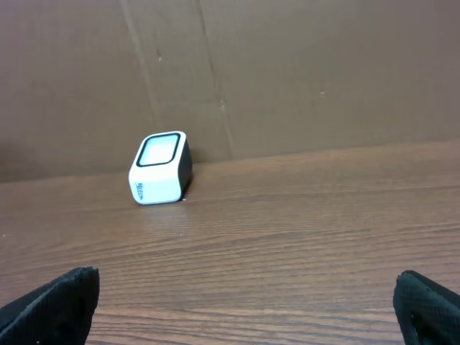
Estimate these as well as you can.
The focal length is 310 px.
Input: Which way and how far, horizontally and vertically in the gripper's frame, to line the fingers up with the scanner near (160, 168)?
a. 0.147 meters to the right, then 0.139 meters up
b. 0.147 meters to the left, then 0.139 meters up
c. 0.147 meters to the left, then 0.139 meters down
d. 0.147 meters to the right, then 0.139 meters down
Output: c. 0.147 meters to the left, then 0.139 meters down
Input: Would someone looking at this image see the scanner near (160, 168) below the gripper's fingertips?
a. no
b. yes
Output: a. no
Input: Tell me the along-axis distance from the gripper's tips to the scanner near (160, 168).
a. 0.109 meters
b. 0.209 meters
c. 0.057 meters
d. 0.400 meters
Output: d. 0.400 meters
